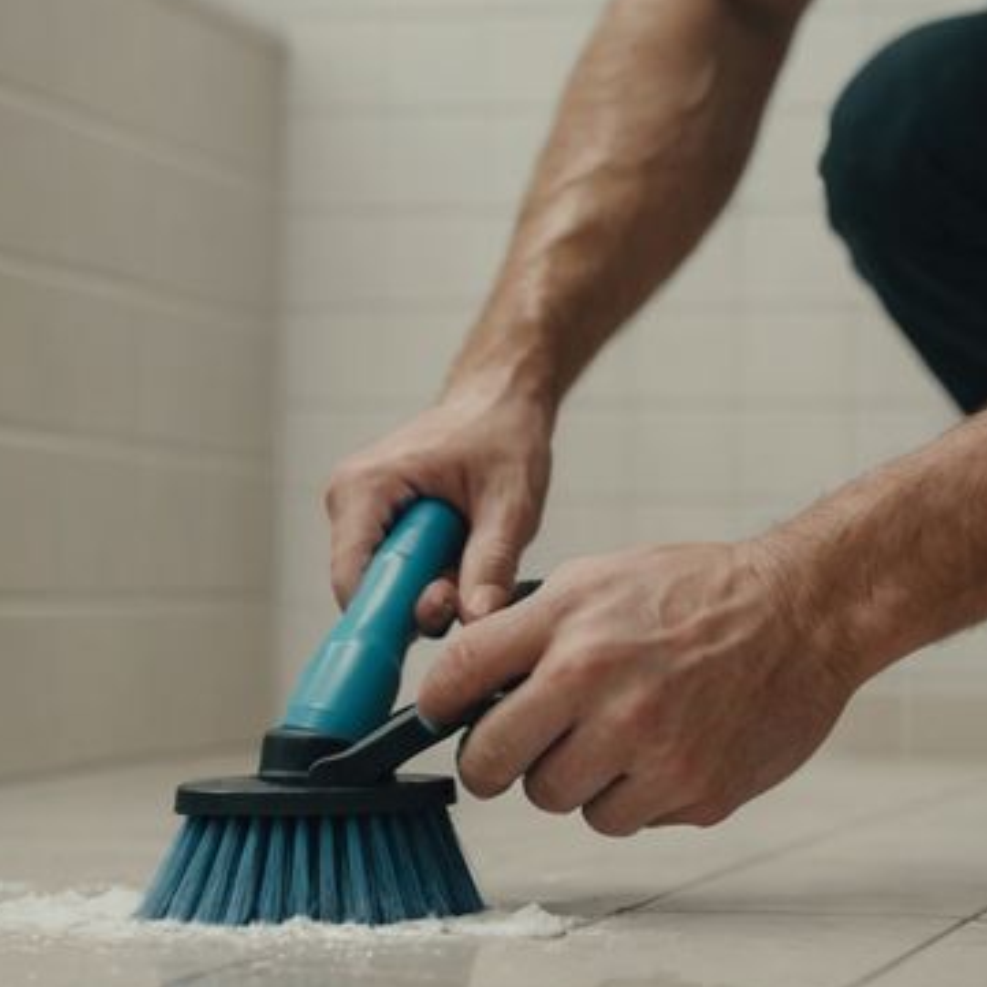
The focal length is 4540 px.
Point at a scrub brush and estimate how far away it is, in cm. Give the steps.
Location: (332, 777)
Endpoints: (266, 920), (455, 515)
Span in pixels = sqrt((455 - 266)**2 + (920 - 515)**2) = 447 px
Real span ~ 13.0 cm
Distance from the camera = focal length * real span / span in pixels = 4540 * 13.0 / 447 = 132.0 cm
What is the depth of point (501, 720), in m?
1.30
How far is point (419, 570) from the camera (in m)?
1.37
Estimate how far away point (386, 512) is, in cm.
141.5
